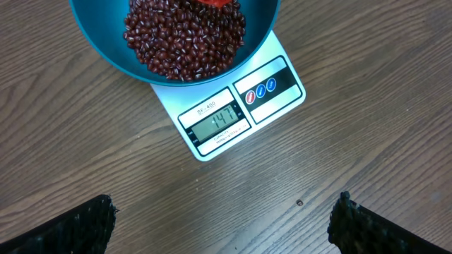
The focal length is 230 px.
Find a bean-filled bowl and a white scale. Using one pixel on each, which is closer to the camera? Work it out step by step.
Bean-filled bowl: pixel (176, 42), depth: about 21.6 cm
White scale: pixel (220, 110), depth: about 26.4 cm
Depths: 21.6 < 26.4
Closer to the camera: bean-filled bowl
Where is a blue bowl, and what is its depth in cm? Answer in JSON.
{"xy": [99, 14], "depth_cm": 20.5}
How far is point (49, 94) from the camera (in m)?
0.27
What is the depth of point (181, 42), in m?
0.22
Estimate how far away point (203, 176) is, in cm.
28.1
